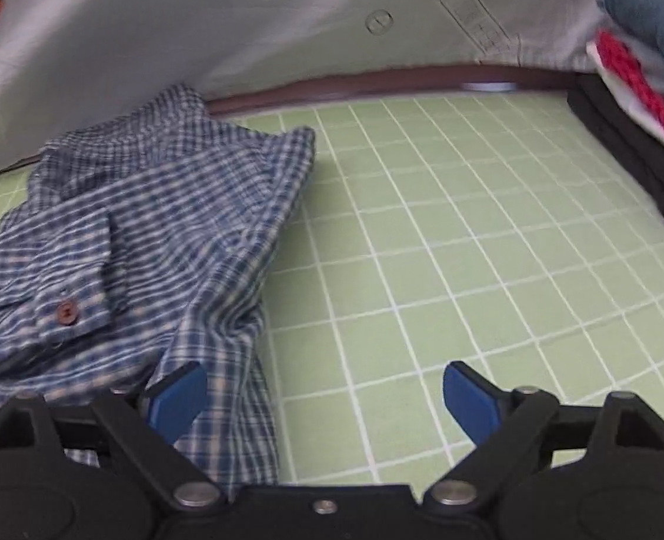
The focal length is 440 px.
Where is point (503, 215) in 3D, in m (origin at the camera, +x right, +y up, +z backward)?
(0.130, 0.041, -0.314)

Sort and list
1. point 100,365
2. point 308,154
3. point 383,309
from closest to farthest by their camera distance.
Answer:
point 100,365, point 383,309, point 308,154

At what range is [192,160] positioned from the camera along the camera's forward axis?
0.302 meters

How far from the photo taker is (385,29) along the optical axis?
39.8 centimetres

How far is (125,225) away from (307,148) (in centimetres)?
14.4

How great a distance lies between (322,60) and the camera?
1.372ft

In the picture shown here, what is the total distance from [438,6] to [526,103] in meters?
0.158

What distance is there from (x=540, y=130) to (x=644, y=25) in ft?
0.542

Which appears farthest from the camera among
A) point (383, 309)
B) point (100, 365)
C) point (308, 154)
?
point (308, 154)

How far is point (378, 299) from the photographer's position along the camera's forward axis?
26.3 cm

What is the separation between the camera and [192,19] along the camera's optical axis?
35.6 cm

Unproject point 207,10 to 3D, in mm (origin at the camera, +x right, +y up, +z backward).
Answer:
(-119, 247, -353)

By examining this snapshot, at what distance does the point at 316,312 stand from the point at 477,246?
0.122 meters

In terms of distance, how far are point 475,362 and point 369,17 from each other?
0.342 m

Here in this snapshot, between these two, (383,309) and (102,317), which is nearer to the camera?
(102,317)

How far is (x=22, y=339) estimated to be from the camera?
0.185 m

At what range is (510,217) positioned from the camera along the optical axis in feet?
1.025

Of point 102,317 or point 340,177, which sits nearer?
point 102,317

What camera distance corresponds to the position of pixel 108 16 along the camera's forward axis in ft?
1.055

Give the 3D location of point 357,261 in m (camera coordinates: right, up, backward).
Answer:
(0.017, 0.006, -0.286)

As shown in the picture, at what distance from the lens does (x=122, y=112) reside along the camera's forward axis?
1.359ft

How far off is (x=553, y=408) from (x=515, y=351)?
0.162 meters

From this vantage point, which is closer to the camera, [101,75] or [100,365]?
[100,365]
